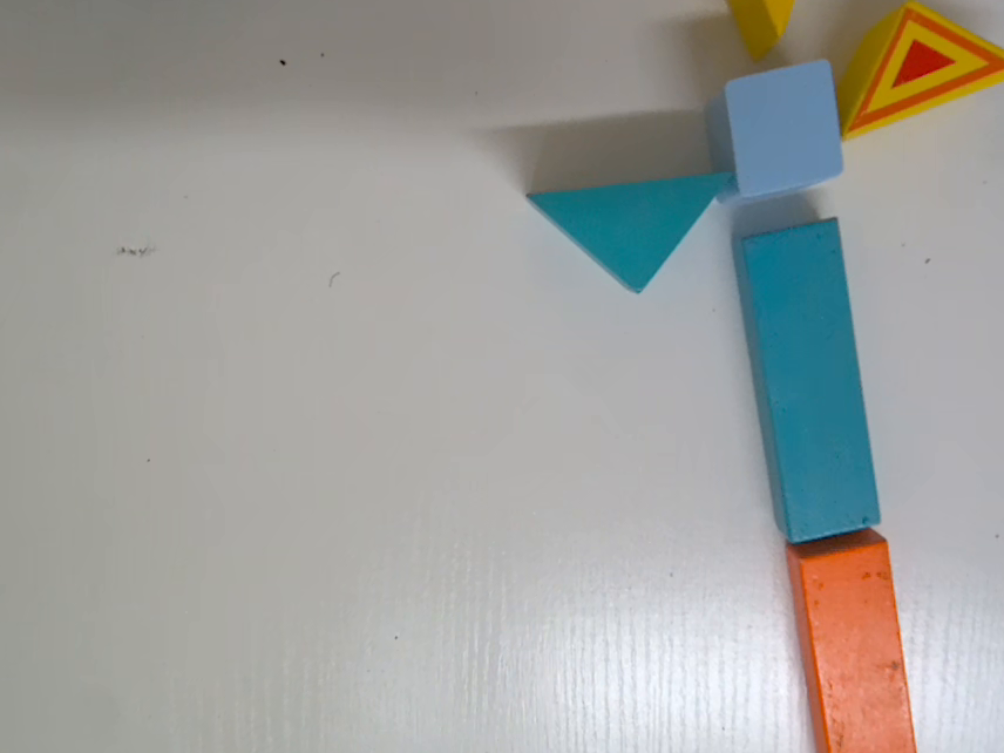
**Set the gripper width for the pale blue cube: how wide is it? Reply in plain English.**
The pale blue cube is roughly 3.3 cm across.

**How far is the teal bar @ 805,380 away from the orange bar @ 855,677? Reply in plain English.**
Measured in 3D, the distance from the teal bar @ 805,380 to the orange bar @ 855,677 is 9.1 cm.

